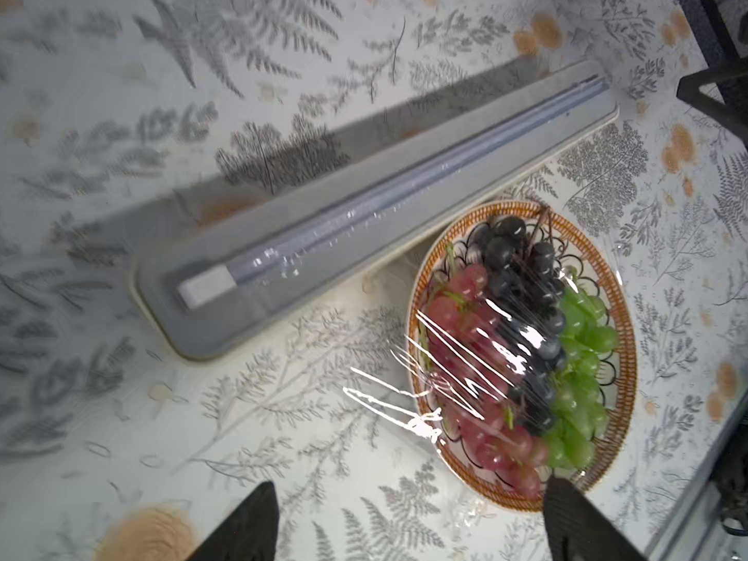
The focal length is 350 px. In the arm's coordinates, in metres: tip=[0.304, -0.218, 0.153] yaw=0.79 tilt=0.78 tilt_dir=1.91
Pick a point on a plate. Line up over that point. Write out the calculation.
Plate: at (598, 281)
Going straight down, the gripper lands at: (321, 430)
Offset right in the picture ≈ 0.215 m
Offset up in the picture ≈ 0.104 m
Picture right, in the arm's axes = (cos(yaw), sin(yaw)) = (cos(0.79), sin(0.79)) = (0.704, 0.710)
Picture up, in the arm's axes = (-sin(yaw), cos(yaw)) = (-0.710, 0.704)
Move = offset right × picture right + offset up × picture up = 0.215 × (0.704, 0.710) + 0.104 × (-0.710, 0.704) = (0.078, 0.226) m
Target = tip + move = (0.304, -0.218) + (0.078, 0.226) = (0.382, 0.008) m
Length of the move = √(0.078² + 0.226²) = 0.239 m
Lined up to begin with (within 0.02 m)? 0.239 ≥ 0.02, so no
